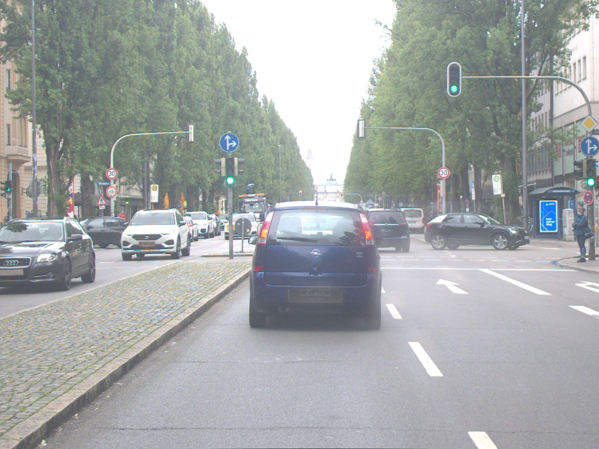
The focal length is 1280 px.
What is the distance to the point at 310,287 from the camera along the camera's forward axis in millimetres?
15387

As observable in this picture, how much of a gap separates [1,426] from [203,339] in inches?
255

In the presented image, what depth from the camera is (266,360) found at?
12726 mm

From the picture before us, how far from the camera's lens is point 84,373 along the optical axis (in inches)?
420

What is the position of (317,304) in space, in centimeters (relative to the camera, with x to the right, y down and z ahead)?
(22, 94, 1532)

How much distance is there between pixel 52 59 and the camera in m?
73.8

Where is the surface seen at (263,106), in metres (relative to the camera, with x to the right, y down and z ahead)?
(-1.10, -3.63, 39.51)

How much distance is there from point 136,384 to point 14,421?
8.66ft

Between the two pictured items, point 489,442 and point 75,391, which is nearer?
point 489,442

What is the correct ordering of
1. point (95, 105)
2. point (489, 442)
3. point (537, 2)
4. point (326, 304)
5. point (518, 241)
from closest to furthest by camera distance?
point (489, 442) → point (326, 304) → point (518, 241) → point (537, 2) → point (95, 105)

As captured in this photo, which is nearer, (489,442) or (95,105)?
(489,442)

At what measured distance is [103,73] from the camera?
250 feet

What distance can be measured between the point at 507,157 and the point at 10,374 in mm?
67440

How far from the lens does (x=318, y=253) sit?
15.4 meters

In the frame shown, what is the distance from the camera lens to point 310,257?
604 inches

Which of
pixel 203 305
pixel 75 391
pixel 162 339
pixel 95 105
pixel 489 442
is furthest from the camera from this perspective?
pixel 95 105

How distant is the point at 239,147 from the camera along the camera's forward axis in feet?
130

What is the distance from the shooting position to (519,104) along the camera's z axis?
240 feet

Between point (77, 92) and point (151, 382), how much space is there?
215 feet

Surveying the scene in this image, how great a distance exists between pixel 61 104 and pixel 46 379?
64.5 metres

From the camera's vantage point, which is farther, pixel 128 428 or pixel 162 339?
pixel 162 339

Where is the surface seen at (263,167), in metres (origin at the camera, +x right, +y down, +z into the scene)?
(-1.11, -1.75, 39.69)

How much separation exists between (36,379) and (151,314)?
21.1 ft
